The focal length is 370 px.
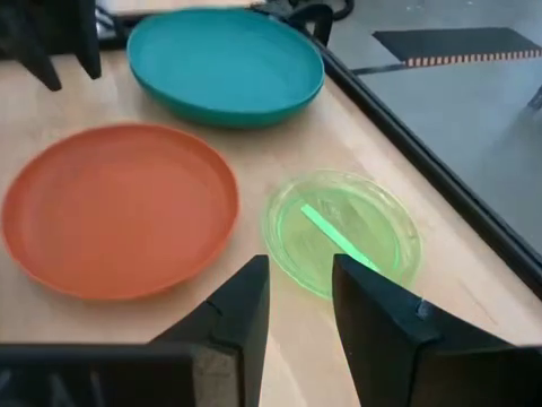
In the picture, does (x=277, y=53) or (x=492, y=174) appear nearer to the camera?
(x=277, y=53)

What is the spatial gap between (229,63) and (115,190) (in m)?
0.260

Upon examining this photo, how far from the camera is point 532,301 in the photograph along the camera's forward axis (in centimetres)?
34.8

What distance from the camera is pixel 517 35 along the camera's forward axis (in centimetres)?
308.5

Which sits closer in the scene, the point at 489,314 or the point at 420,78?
the point at 489,314

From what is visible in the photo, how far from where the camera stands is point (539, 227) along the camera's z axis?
1.660m

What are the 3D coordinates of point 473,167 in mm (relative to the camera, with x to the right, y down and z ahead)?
(1031, -181, 1873)

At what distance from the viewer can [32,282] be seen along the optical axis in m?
0.286

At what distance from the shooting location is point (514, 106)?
2346 millimetres

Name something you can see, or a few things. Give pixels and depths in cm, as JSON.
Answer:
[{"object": "lime plate", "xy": [343, 231], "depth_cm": 36.7}]

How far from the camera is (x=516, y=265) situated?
0.366m

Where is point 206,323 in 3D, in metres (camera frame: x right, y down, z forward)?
(-0.011, 0.021, 0.064)

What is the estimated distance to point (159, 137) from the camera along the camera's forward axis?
1.259 feet

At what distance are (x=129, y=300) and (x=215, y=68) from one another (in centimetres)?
34.2

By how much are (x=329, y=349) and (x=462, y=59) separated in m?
2.968

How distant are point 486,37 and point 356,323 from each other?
361.9 cm

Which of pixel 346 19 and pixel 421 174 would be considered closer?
pixel 421 174

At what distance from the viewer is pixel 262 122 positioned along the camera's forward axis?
0.421 m
